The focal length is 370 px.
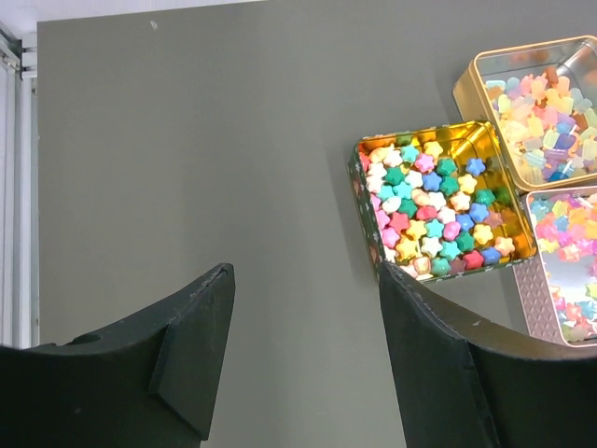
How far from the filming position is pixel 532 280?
1.332ft

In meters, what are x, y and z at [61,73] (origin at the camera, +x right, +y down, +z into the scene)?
(-0.313, -0.195, 0.465)

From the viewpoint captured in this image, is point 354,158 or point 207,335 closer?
point 207,335

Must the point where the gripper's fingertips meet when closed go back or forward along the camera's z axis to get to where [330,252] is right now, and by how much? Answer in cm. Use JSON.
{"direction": "forward", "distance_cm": 27.8}

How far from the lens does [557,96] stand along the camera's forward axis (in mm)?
492

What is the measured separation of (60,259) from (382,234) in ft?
1.207

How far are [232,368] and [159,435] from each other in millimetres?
332

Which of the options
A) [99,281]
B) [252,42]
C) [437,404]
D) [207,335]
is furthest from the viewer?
[252,42]

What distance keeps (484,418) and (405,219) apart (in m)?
0.374

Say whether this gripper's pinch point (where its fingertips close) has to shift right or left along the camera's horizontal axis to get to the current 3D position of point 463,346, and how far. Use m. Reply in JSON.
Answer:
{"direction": "right", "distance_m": 0.029}

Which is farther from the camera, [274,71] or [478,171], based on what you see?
[274,71]

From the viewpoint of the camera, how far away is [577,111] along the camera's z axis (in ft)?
1.597

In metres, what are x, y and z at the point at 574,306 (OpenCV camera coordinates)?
(0.314, 0.095, 0.417)

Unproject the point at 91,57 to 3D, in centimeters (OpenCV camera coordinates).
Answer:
(-27.8, -22.0, 47.4)

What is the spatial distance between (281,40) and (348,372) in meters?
0.434

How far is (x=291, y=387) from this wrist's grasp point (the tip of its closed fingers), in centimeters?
28.5

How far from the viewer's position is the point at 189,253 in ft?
1.370

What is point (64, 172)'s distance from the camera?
0.433 meters

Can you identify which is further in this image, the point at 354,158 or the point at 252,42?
the point at 252,42

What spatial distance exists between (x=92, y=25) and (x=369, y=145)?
40.6 centimetres

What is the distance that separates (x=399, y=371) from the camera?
0.379 ft

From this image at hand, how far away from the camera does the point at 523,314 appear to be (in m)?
0.424

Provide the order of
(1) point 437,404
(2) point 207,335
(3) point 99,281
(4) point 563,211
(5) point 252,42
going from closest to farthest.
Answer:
(1) point 437,404 < (2) point 207,335 < (3) point 99,281 < (4) point 563,211 < (5) point 252,42

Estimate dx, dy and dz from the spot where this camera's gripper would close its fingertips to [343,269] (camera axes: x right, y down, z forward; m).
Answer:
(0.046, 0.033, 0.274)

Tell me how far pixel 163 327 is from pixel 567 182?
0.484 meters

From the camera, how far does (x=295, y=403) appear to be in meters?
0.384

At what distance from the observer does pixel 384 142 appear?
43.4 cm
